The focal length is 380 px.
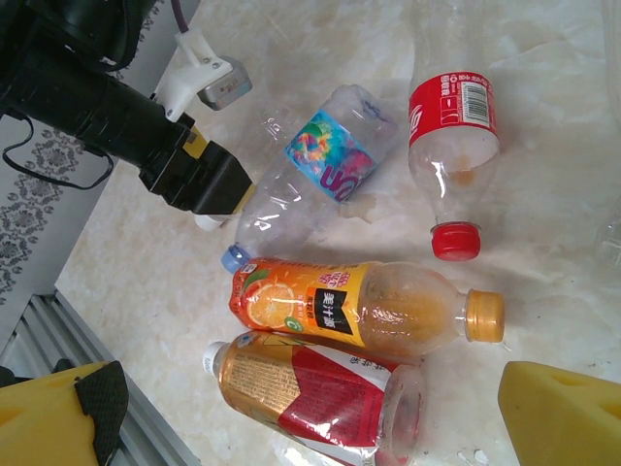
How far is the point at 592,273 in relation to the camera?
9.18 inches

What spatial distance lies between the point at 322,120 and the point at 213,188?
0.347ft

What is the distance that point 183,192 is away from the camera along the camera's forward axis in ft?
1.037

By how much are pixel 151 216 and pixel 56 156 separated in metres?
0.267

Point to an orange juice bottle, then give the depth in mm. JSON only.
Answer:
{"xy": [340, 306], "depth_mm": 255}

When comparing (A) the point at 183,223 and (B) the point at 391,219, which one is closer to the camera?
(B) the point at 391,219

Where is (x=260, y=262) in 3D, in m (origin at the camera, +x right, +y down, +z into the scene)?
(-0.042, 0.021, 0.318)

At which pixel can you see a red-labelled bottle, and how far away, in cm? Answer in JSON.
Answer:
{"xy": [450, 107], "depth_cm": 25.7}

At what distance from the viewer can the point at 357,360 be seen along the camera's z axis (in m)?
0.240

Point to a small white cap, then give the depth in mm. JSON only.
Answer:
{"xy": [207, 222], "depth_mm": 419}

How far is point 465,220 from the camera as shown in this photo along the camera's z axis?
0.271 metres

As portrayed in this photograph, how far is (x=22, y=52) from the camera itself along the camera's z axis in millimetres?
236

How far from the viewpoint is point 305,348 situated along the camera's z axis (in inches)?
10.39

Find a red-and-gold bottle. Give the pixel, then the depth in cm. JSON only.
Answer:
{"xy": [310, 388], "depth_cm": 24.1}

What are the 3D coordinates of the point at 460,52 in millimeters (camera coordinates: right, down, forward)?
(132, -162, 333)

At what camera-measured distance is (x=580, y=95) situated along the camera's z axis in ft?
0.890

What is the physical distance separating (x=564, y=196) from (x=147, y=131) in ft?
1.013

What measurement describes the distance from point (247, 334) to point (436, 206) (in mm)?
174

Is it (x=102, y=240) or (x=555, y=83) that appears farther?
(x=102, y=240)

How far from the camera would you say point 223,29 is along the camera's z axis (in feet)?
2.015
